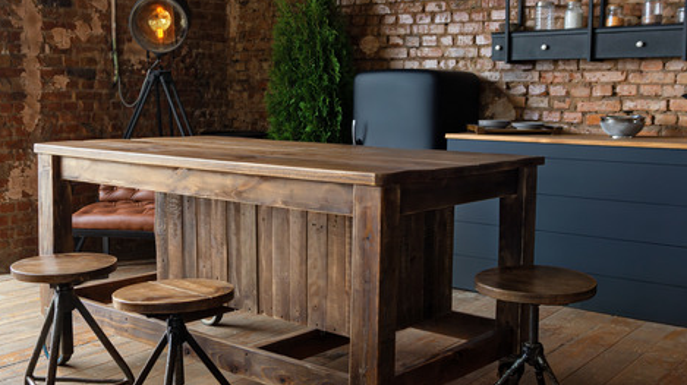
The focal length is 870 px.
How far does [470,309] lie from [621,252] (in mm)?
827

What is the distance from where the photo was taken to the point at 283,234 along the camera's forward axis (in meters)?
3.38

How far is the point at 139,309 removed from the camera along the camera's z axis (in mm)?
2505

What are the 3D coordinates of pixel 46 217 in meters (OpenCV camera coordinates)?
(-1.31, 0.11, 3.75)

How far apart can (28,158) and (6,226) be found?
0.46m

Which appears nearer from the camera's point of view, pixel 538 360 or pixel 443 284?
pixel 538 360

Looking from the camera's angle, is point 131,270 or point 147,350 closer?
point 147,350

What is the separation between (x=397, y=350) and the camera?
3970 mm

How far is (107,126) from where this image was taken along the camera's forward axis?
5.99 meters

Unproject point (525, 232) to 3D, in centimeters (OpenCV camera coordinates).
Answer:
(67, 15, 330)

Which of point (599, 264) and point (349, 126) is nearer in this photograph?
point (599, 264)

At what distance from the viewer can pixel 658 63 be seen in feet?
16.7

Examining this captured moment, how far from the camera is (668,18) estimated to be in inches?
199

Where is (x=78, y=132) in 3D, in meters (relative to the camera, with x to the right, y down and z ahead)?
(-1.79, -0.41, 5.76)

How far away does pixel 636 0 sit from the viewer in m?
5.18

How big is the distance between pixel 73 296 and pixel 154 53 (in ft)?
10.3

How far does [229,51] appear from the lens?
22.8 ft

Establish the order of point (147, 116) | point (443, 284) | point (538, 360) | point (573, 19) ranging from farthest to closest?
point (147, 116) > point (573, 19) > point (443, 284) > point (538, 360)

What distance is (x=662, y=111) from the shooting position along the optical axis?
511 cm

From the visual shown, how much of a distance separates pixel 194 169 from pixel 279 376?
0.80 m

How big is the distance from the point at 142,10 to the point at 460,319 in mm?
3340

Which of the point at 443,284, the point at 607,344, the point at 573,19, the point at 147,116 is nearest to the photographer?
the point at 443,284

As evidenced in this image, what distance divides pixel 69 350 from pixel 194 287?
45.4 inches
